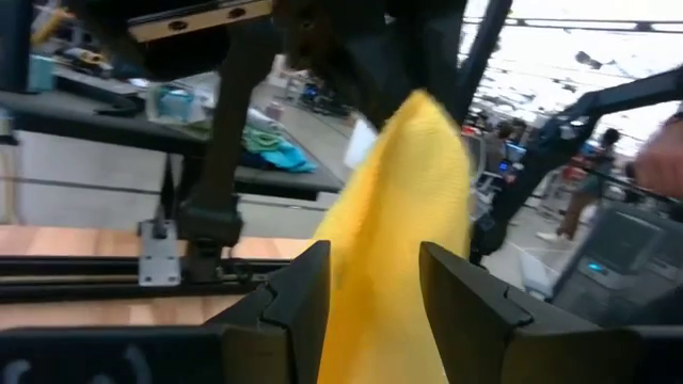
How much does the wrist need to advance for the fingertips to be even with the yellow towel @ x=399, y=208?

Estimated 0.4 inches.

